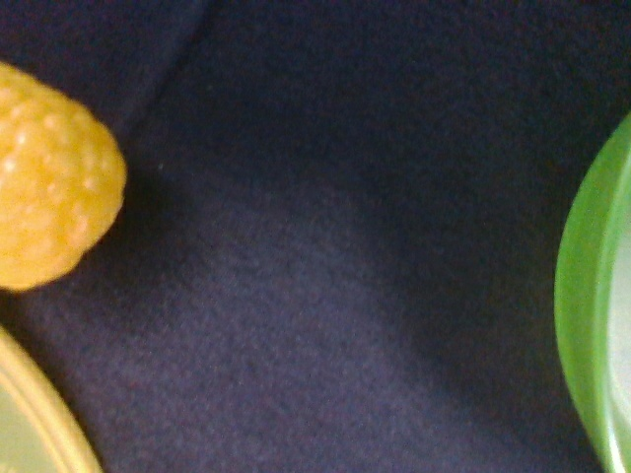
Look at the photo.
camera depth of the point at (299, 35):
12 centimeters
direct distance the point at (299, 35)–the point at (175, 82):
3 centimeters
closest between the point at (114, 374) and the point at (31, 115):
the point at (31, 115)
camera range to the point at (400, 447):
12 centimeters
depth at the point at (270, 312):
12 centimeters
